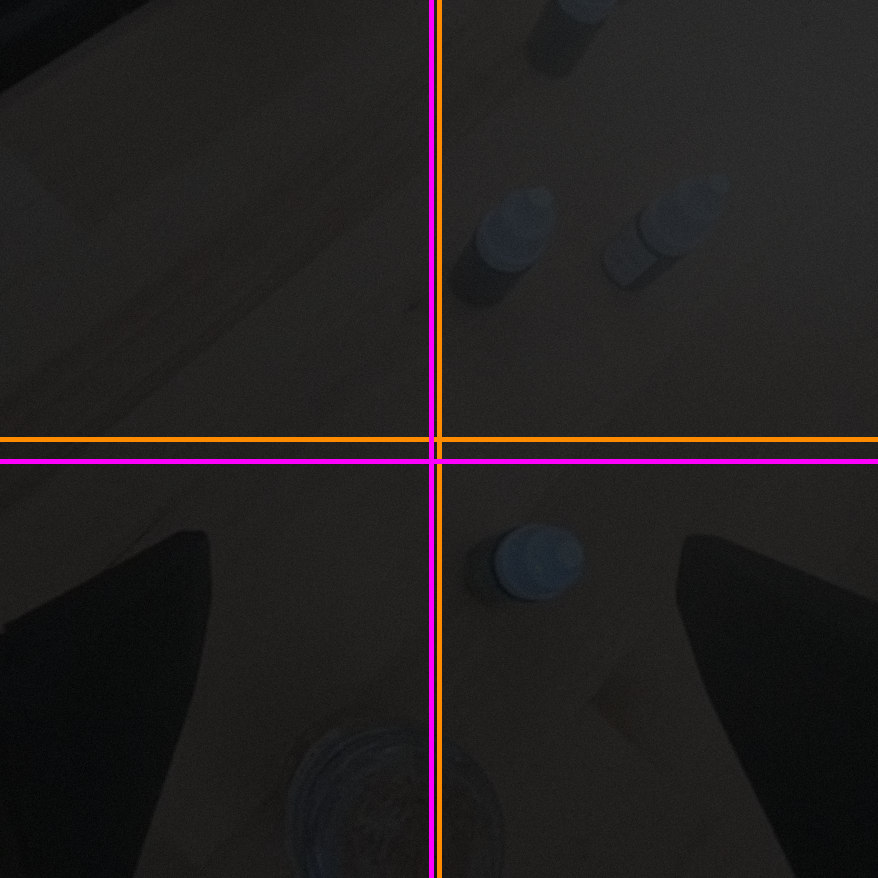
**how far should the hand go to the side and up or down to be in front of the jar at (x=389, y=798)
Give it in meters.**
left 0.009m, then down 0.056m

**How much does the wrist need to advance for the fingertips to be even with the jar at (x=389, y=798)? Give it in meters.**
0.015m

